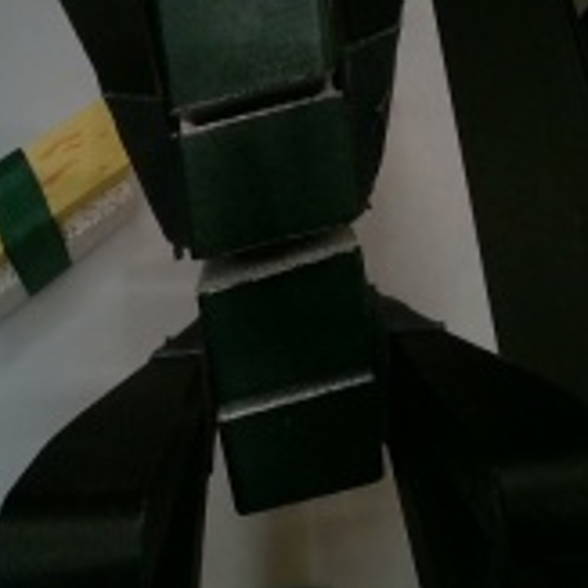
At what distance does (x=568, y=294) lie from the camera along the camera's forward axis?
31.9cm

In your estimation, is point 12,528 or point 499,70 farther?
point 499,70

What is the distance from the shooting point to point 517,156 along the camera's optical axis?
33.4 centimetres

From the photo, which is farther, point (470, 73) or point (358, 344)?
point (470, 73)

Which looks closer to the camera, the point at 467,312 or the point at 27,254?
the point at 27,254

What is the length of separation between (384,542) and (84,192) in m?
0.17

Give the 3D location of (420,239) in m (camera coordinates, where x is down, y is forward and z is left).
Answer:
(-0.022, 0.304, -0.067)

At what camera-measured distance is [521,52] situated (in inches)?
14.03

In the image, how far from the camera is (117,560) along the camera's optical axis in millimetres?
70

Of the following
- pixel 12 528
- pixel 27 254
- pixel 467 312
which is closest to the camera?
pixel 12 528

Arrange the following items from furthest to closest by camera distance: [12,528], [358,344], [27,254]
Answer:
[27,254] → [358,344] → [12,528]

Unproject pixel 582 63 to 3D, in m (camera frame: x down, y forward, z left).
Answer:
(-0.114, 0.367, -0.190)

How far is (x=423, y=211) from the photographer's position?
0.31 m

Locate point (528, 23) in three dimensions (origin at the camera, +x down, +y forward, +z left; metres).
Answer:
(-0.134, 0.366, -0.154)

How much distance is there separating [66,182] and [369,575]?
18.0cm

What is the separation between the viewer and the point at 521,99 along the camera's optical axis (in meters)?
0.35

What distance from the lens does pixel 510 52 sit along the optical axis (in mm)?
354

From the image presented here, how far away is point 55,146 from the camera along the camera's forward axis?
22.1cm

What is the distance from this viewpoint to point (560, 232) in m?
0.33

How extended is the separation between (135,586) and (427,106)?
0.972 ft

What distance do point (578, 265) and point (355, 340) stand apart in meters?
0.26

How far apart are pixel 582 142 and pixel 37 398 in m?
0.33

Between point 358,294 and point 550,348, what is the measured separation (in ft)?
0.77
